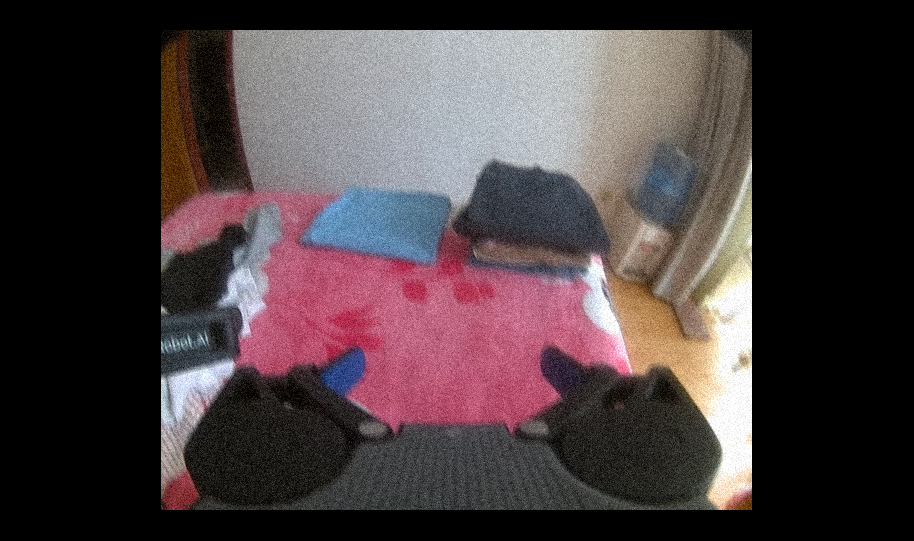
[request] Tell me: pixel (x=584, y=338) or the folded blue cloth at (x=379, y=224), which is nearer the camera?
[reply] pixel (x=584, y=338)
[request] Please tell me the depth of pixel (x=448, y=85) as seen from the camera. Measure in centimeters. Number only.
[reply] 101.8
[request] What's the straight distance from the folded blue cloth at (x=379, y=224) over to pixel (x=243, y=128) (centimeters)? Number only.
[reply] 156.0
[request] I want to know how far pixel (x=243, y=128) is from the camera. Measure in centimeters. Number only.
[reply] 115.2
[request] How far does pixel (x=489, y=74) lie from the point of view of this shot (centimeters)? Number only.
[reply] 95.6
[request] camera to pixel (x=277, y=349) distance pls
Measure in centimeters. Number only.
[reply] 38.2
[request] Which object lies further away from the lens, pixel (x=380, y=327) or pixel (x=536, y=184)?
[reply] pixel (x=536, y=184)
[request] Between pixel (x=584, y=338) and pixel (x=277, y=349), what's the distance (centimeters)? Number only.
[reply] 53.5
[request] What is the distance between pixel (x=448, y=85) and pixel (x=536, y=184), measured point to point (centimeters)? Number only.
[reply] 86.3
